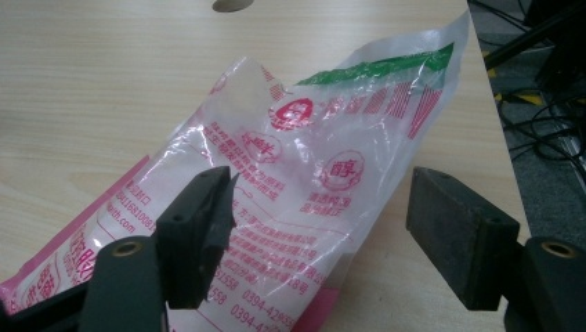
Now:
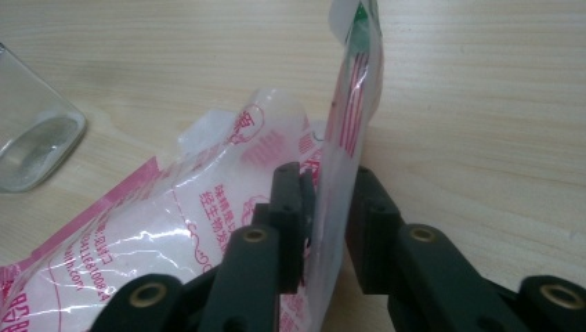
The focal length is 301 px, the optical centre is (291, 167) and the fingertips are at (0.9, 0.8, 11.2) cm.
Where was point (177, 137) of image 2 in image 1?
[68, 189]
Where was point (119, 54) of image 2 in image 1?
[11, 103]
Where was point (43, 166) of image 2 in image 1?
out of view
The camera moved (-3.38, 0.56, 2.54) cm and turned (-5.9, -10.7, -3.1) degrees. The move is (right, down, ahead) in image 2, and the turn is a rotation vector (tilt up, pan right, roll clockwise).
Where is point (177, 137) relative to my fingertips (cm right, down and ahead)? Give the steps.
Same point in image 1: (68, 189)
Lens distortion: small
Without the rotation = (68, 189) rotated by (5.9, 10.7, 3.1) degrees = (145, 148)
Parallax in x = 145 − 177 = -32 px
Pixels from centre = 145 − 291 = -146 px
Depth = (focal length × move right − pixels from centre × move ahead) ÷ parallax = (301 × (-3.38) − (-146) × 2.54) ÷ (-32) = (-1017.38 − (-370.84)) ÷ (-32) = -646.54 ÷ (-32) = 20.2 cm
Right of the camera = (x − centre x) × depth ÷ focal length = (177 − 291) × 20.2 ÷ 301 = -7.7 cm
Down from the camera = (y − centre y) × depth ÷ focal length = (137 − 167) × 20.2 ÷ 301 = -2.0 cm
Offset = (right, down, depth) − fingertips = (-7.7, -2.0, 20.2) − (0.9, 0.8, 11.2) = (-8.6, -2.8, 9.0) cm
Is that point where the fingertips would close? no
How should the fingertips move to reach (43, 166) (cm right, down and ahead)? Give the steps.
Same point in image 1: out of view, so can't triangulate
Estimated depth ≈ 19.8 cm
Right of the camera ≈ -16.5 cm
Down from the camera ≈ 0.0 cm
Offset = (right, down, depth) − fingertips = (-16.5, 0.0, 19.8) − (0.9, 0.8, 11.2) = (-17.4, -0.8, 8.6) cm
Is that point where the fingertips would close? no
